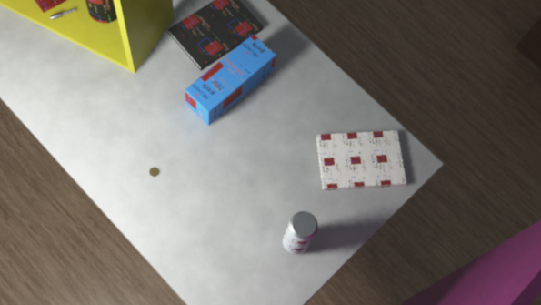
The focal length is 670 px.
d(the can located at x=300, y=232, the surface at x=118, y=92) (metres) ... 0.52
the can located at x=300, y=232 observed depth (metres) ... 1.23
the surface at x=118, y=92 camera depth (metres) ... 1.45
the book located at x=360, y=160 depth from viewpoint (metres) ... 1.43
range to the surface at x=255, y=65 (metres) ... 1.42
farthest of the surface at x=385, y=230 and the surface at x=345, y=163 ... surface at x=385, y=230
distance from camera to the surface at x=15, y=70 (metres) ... 1.45
